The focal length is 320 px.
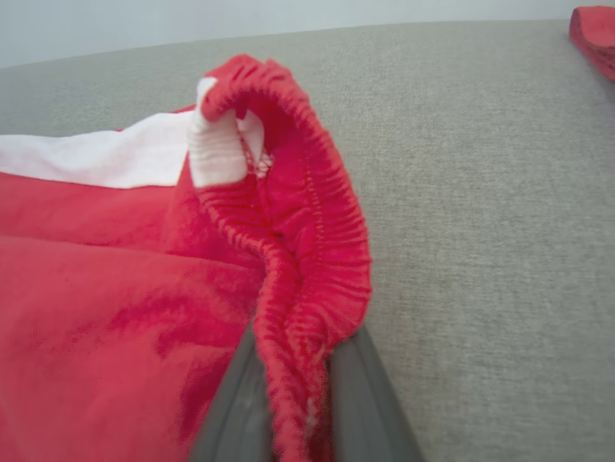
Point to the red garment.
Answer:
[67,288]

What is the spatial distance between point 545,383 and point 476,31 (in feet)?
0.81

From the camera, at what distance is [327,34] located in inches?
10.45

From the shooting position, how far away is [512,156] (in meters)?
0.14

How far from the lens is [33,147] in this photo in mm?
172

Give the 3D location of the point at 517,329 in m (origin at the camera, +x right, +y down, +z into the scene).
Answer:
(0.070, 0.033, 0.100)

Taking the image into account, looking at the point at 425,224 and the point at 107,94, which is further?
the point at 107,94

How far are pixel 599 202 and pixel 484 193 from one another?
0.151 feet

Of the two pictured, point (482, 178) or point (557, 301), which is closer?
point (557, 301)

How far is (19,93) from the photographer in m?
0.28

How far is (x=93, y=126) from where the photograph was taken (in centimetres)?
21.3

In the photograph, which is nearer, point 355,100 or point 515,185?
point 515,185

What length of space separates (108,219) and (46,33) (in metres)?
0.57

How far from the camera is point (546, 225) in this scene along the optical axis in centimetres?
12.1

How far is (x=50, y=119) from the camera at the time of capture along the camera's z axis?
0.23 meters

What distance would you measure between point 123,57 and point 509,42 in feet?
1.04

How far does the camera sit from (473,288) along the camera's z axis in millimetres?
110

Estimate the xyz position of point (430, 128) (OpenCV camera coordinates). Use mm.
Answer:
(63, -53, 165)
